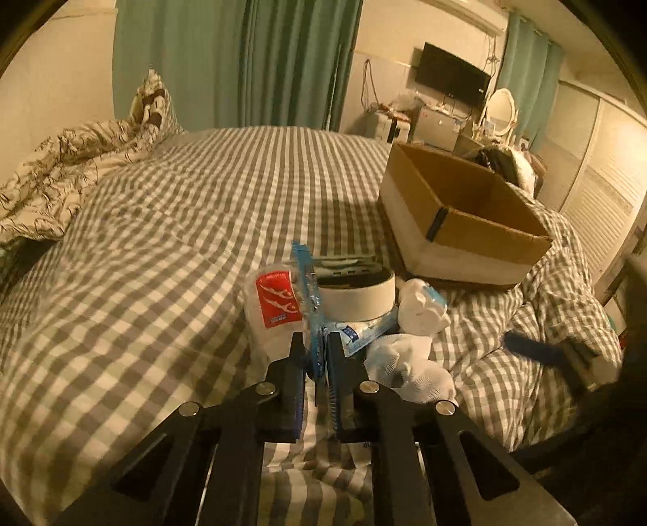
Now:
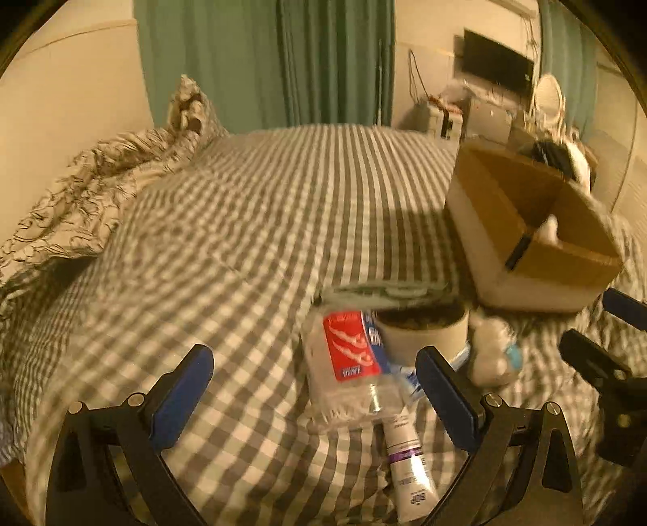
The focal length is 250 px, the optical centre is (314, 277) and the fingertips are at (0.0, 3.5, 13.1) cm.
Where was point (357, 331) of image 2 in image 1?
[284, 286]
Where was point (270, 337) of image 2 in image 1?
[219, 297]
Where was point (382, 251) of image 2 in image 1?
[319, 235]
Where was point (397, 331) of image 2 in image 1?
[328, 290]
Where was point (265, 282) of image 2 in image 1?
[215, 256]
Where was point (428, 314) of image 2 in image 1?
[357, 278]
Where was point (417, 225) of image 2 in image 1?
[352, 214]
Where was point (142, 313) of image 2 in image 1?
[110, 273]
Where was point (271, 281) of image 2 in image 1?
[220, 256]
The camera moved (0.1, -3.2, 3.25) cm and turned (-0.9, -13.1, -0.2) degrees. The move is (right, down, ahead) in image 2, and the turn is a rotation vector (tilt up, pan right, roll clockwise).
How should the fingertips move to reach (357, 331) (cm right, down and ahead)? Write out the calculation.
Match in image 1: (284, 286)
Lens distortion: small
With the camera's turn undone = (284, 286) rotated by (0.9, 13.1, 0.2) degrees = (341, 282)
Shift in y = 282 − 331 = -49 px
Pixels from centre = 282 − 277 = 5 px
Depth = (focal length × move down − pixels from centre × move ahead) / shift = (250 × (-3.2) − 5 × 3.25) / (-49) = (-800 − 16.25) / (-49) = -816.25 / (-49) = 16.7 cm
Right of the camera ≈ 3.0 cm
Down from the camera ≈ 3.7 cm
From the fingertips = (right, down, depth) − fingertips = (3.0, 3.7, 16.7) − (0.0, 3.5, 13.1) = (3.0, 0.2, 3.6) cm
Between the fingers? no
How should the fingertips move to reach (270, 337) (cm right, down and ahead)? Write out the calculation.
Match in image 1: (219, 297)
Lens distortion: small
With the camera's turn undone = (219, 297) rotated by (0.9, 13.1, 0.2) degrees = (280, 292)
Shift in y = 292 − 337 = -45 px
Pixels from centre = 292 − 277 = 15 px
Depth = (focal length × move down − pixels from centre × move ahead) / shift = (250 × (-3.2) − 15 × 3.25) / (-45) = (-800 − 48.75) / (-45) = -848.75 / (-45) = 18.9 cm
Right of the camera ≈ -3.4 cm
Down from the camera ≈ 4.7 cm
From the fingertips = (right, down, depth) − fingertips = (-3.4, 4.7, 18.9) − (0.0, 3.5, 13.1) = (-3.4, 1.2, 5.8) cm
Between the fingers? no
